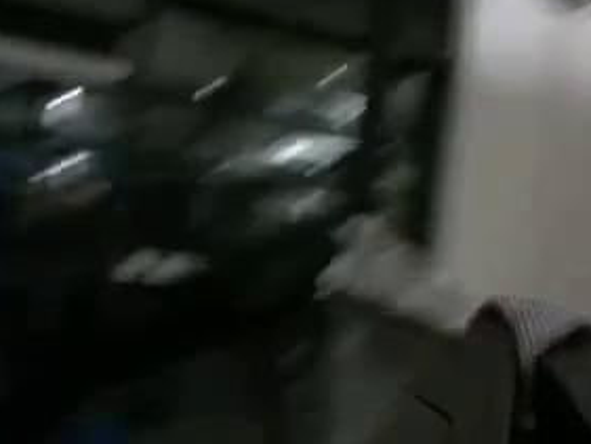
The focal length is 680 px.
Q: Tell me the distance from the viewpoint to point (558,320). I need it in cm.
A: 9.2cm.
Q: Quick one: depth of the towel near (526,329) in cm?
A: 8.9cm.
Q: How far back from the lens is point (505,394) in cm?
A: 7.2cm.
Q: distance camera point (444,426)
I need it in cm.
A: 6.5cm.
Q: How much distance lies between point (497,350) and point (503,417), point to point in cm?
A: 1.8cm.
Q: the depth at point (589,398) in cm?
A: 6.8cm.
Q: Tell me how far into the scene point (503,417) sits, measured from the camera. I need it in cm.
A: 6.7cm.
